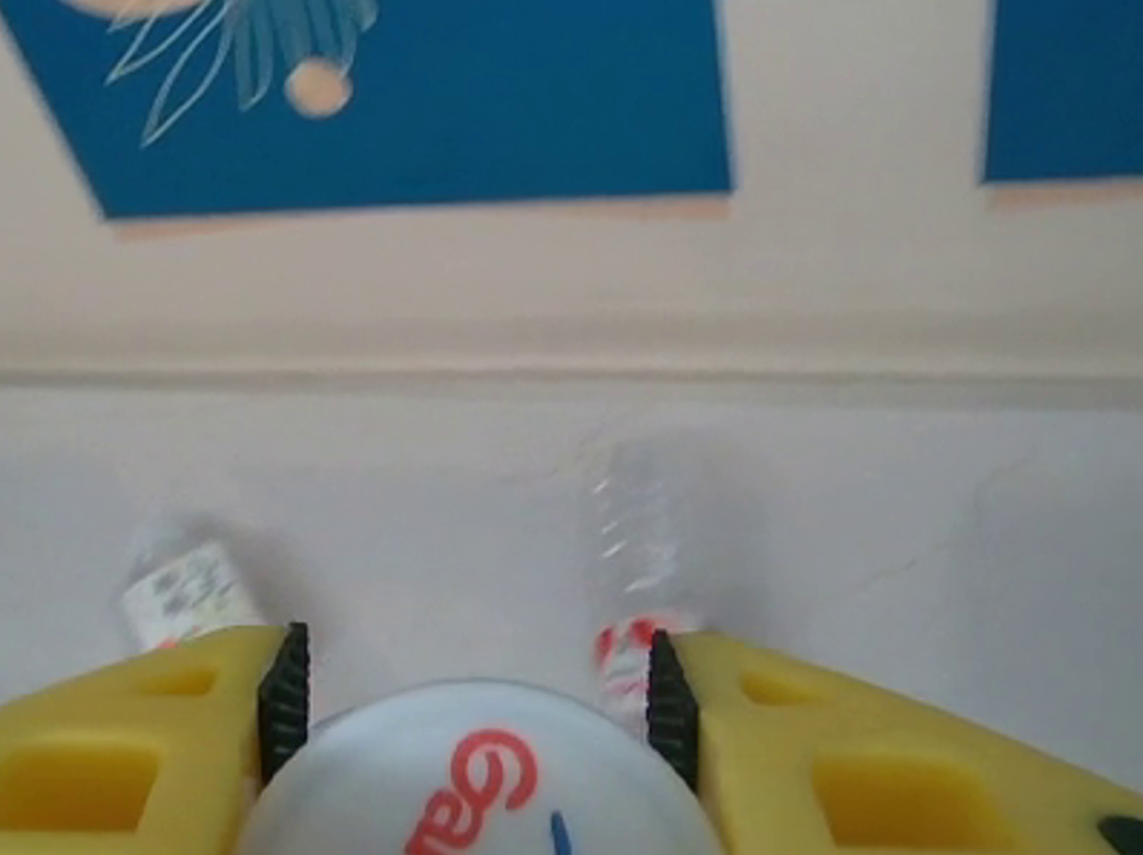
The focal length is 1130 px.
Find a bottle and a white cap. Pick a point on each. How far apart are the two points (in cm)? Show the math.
Bottle: pixel (644, 483), depth ≈ 57.4 cm
White cap: pixel (458, 824), depth ≈ 7.4 cm
Gap across the image ≈ 11.4 cm
Depth gap = 57.4 - 7.4 = 50.0 cm
Total distance = sqrt(gap across the image^2 + depth gap^2) = sqrt(11.4^2 + 50.0^2) = 51.3 cm
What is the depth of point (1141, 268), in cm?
59.6
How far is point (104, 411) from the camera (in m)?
0.80
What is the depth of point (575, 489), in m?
0.65
